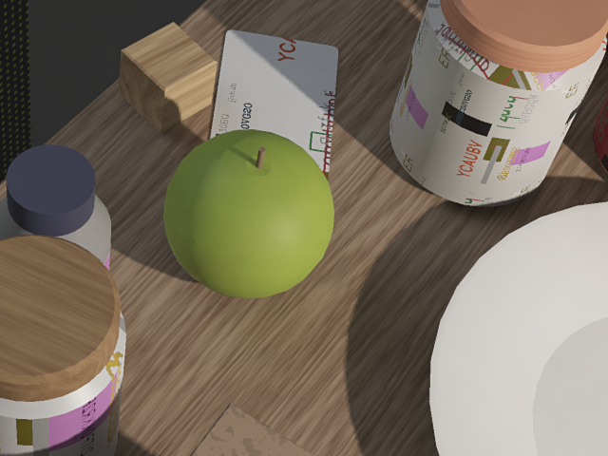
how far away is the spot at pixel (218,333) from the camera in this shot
53.1 cm
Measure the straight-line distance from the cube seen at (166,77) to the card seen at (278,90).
6.4 cm
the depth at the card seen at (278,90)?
61.1 cm
